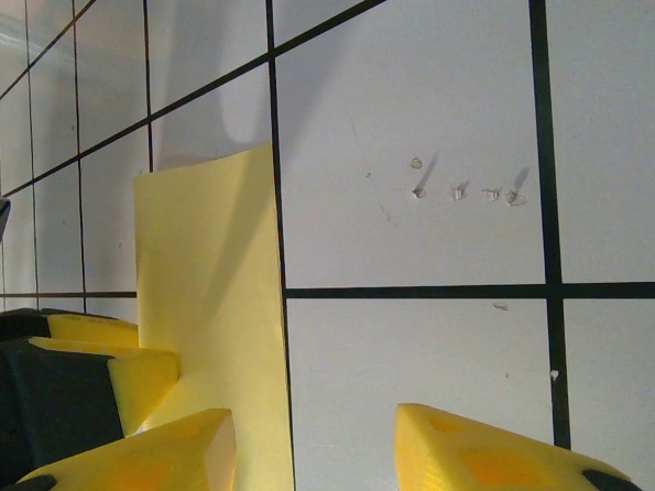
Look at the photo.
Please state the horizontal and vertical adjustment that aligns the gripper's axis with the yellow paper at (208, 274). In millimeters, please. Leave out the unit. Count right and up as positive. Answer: (-48, -25)
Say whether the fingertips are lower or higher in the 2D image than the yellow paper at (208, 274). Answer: lower
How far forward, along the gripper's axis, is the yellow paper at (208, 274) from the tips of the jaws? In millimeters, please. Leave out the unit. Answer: 121
